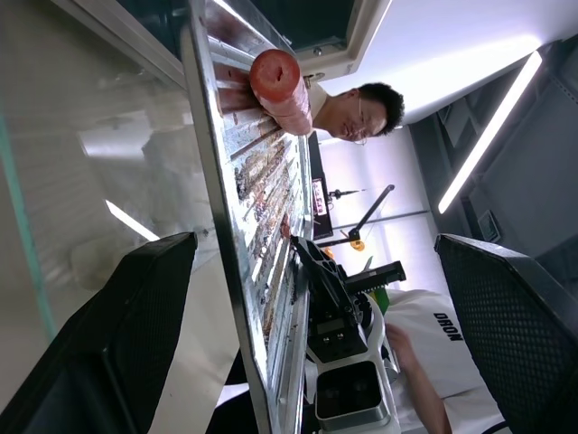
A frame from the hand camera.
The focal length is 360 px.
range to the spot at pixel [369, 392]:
0.227 m
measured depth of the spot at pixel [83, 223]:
0.179 m
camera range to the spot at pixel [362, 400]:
0.224 m
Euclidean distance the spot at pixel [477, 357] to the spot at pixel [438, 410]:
0.896 m
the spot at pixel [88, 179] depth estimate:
0.186 m
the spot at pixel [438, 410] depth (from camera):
0.816 m
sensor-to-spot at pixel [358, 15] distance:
0.317 m
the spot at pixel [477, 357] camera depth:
0.081 m
